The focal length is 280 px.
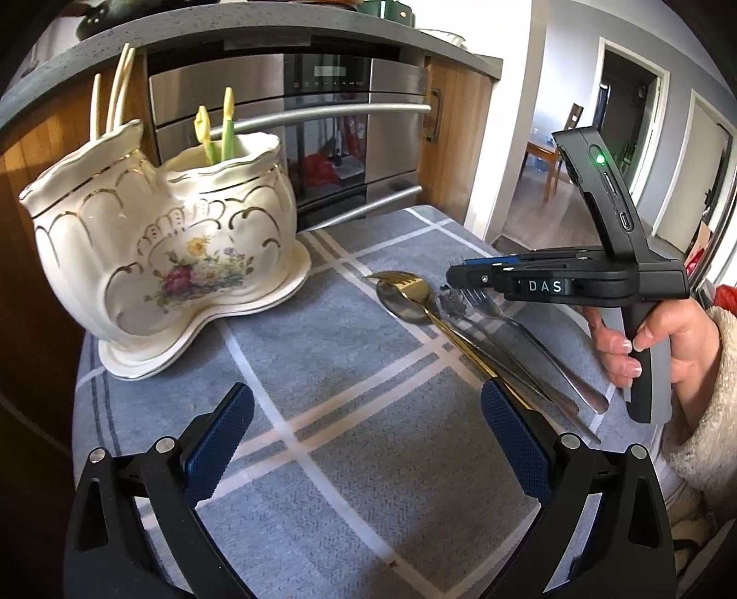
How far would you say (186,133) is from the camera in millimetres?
264

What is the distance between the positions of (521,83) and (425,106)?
523 millimetres

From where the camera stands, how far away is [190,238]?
12.5cm

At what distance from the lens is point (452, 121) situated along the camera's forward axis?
0.67m

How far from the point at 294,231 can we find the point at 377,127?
0.46m

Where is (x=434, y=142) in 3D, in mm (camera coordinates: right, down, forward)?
(179, -441, 673)

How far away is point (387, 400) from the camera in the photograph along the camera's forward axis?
16.2 cm

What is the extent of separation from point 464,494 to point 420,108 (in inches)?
25.27

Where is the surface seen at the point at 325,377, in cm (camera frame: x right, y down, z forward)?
(-2.7, 4.5, 17.0)

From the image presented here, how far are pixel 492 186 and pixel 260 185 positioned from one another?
1.06 meters

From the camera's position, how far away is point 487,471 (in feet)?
0.42

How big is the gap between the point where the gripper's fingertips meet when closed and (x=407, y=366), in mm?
55

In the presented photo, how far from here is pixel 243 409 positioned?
0.319 feet

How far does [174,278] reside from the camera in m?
0.13

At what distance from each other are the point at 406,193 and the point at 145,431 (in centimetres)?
64.8

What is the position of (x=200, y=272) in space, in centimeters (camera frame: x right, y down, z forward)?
(-9.6, -1.8, 14.0)

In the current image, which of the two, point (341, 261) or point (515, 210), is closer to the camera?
point (341, 261)

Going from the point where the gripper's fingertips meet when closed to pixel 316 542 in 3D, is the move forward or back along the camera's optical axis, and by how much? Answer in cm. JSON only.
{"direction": "back", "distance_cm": 3.0}

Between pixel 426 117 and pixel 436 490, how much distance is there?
739 mm

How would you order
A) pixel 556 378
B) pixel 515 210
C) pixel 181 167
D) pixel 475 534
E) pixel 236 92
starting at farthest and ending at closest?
pixel 515 210 > pixel 236 92 > pixel 556 378 > pixel 181 167 > pixel 475 534

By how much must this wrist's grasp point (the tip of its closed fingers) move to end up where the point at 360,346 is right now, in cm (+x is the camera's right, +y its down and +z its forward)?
(-0.5, -0.7, 5.8)

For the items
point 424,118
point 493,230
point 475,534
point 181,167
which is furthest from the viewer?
point 493,230

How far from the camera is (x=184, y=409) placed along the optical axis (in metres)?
0.14

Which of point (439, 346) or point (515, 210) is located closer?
point (439, 346)

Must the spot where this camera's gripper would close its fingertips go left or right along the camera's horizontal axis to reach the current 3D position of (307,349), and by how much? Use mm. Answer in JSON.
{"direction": "left", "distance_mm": 41}

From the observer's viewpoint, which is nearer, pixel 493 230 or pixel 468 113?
pixel 468 113

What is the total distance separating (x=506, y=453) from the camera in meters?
0.08
